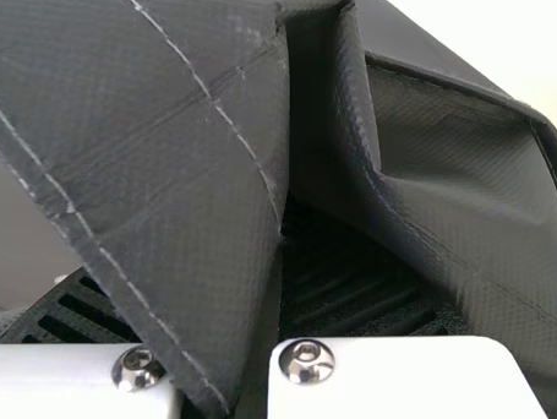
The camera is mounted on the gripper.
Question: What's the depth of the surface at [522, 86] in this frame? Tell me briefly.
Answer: 28.7 cm, roughly.

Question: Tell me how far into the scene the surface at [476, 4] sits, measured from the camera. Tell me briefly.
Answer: It's about 26.7 cm away.

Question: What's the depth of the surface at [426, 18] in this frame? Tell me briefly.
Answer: Roughly 30.5 cm from the viewpoint.

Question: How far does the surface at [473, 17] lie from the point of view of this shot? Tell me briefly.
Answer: Close to 27.6 cm.

